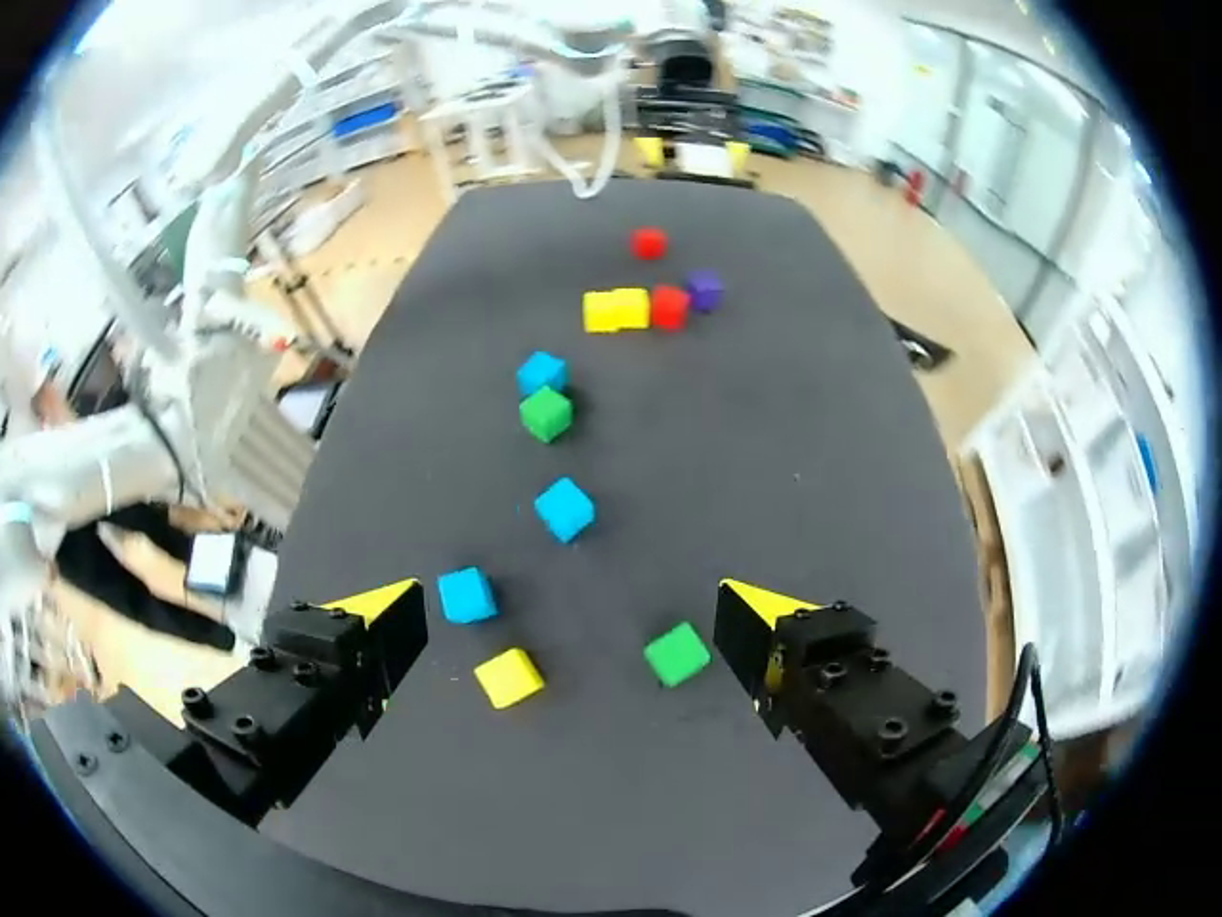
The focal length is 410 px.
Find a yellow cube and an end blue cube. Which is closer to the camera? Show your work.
Yellow cube: pixel (506, 677), depth ~ 21.5 cm
End blue cube: pixel (545, 371), depth ~ 34.7 cm
Comparison: 21.5 < 34.7
Answer: yellow cube
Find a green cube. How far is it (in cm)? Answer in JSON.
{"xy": [676, 654], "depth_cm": 22.1}
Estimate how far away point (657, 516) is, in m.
0.303
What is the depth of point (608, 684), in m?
0.237
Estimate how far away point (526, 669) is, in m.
0.219
